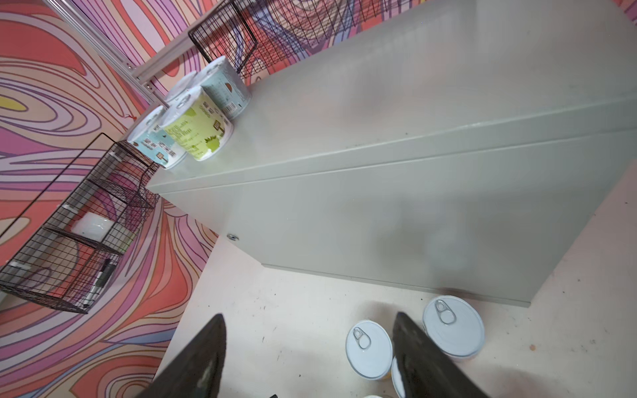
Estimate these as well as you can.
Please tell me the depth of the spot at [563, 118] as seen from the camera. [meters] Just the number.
0.119
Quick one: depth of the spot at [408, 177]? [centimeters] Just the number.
18.7
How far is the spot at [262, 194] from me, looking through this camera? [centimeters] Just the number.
28.3
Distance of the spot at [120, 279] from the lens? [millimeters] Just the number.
620
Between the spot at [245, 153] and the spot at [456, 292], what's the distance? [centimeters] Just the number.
39.0
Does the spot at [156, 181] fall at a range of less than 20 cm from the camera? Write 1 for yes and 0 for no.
0
